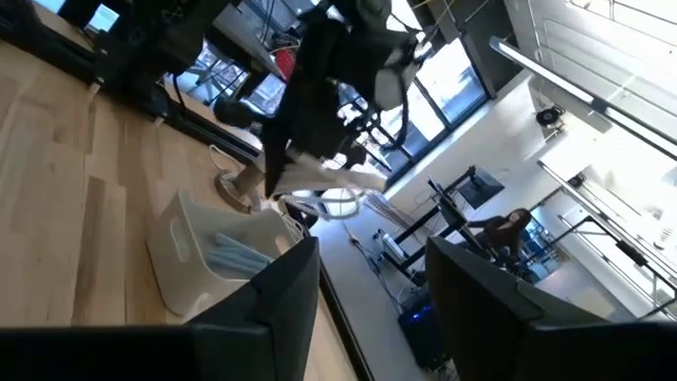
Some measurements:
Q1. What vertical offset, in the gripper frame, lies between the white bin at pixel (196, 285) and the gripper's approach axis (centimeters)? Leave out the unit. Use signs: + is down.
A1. 16.5

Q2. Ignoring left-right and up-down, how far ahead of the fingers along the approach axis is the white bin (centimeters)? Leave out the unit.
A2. 20.8

